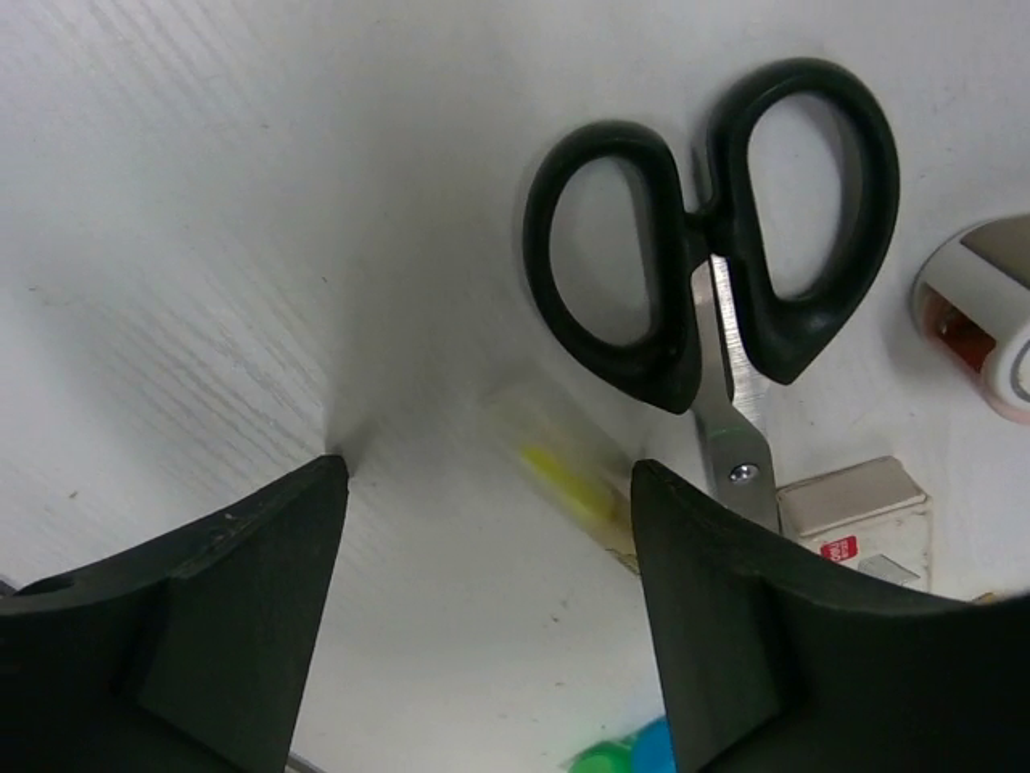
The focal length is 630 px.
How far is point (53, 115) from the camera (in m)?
0.101
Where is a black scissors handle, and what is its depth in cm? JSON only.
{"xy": [784, 330], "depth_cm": 12.1}
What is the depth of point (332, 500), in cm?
13.7
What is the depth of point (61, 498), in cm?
15.2
